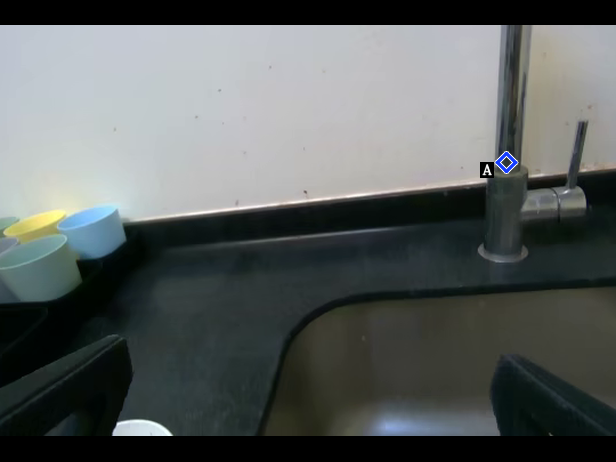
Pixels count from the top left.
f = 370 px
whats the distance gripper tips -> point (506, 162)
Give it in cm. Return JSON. {"value_cm": 33.6}
